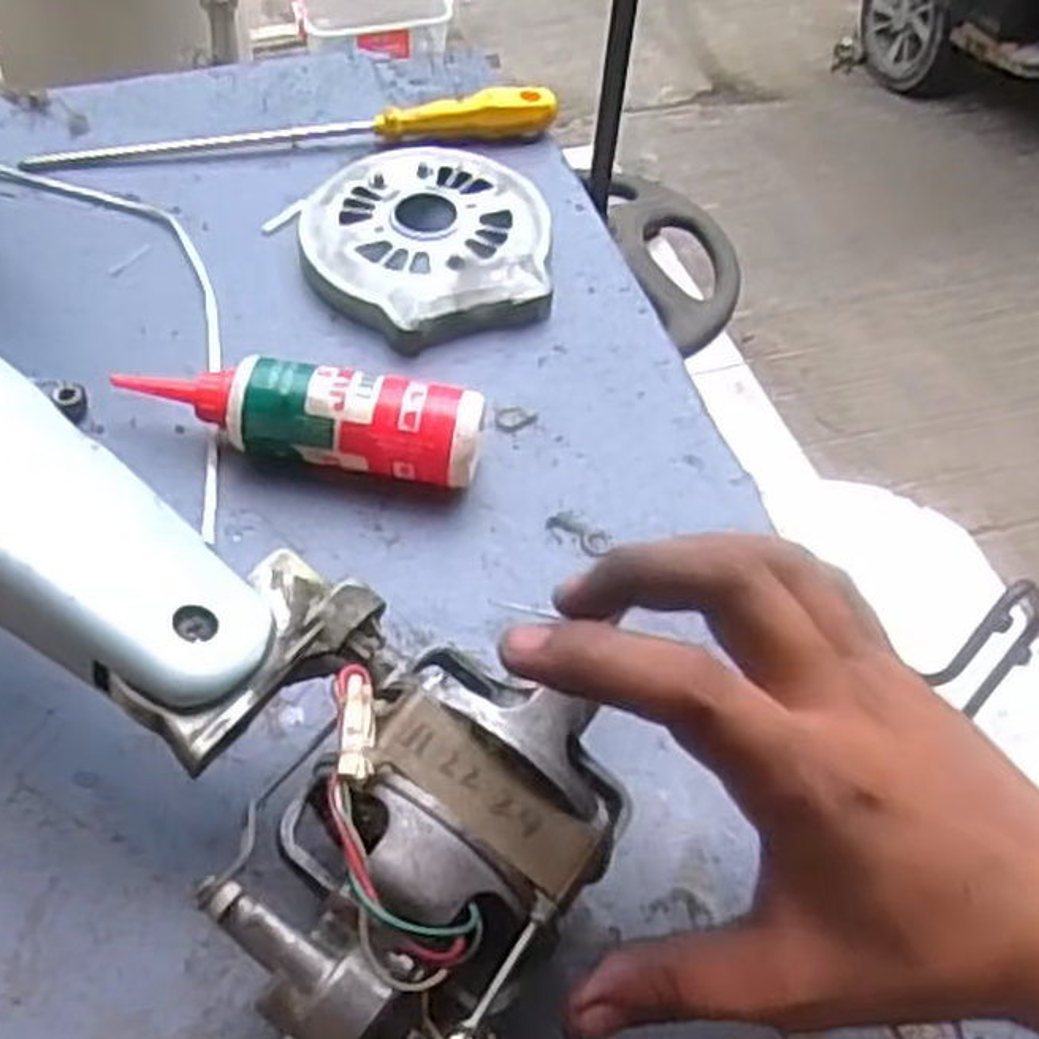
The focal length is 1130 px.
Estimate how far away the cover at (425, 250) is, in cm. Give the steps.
Edge pixels: (297, 244), (552, 244)
Actual span: about 13.1 cm
Apparent span = 552 - 297 = 255 px
Distance = focal length * actual span / apparent span = 1130 * 13.1 / 255 = 58.1 cm
